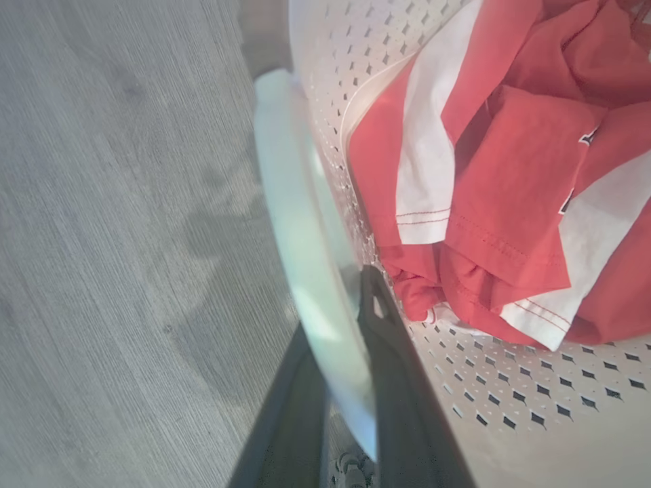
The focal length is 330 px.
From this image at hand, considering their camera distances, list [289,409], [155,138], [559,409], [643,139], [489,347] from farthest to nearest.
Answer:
[155,138] → [489,347] → [559,409] → [643,139] → [289,409]

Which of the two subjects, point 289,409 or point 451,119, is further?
point 451,119

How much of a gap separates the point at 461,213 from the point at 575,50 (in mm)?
99

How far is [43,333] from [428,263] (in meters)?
0.421

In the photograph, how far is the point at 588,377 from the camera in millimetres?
155

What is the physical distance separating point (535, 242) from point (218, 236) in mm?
306

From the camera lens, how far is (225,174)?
14.16 inches

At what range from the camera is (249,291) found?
37.8 cm

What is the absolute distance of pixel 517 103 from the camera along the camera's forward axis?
152mm

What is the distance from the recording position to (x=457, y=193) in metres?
0.172

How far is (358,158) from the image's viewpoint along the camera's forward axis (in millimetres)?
195

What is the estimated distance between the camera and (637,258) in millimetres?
158

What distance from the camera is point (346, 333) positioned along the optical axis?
0.070m

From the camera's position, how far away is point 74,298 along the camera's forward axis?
377mm

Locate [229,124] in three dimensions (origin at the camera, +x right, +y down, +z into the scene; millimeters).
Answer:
(-99, -124, 352)

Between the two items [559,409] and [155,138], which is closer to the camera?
[559,409]

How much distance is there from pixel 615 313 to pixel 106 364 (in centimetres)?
46.7

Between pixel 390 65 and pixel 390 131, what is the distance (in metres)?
0.043

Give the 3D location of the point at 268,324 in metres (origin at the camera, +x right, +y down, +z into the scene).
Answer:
(-0.063, 0.091, 0.384)

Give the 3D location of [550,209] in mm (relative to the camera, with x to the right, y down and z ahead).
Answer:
(109, -17, 149)

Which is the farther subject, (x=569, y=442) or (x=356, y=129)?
(x=356, y=129)

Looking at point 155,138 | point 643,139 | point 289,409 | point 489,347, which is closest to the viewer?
point 289,409

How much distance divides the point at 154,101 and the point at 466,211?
331 mm
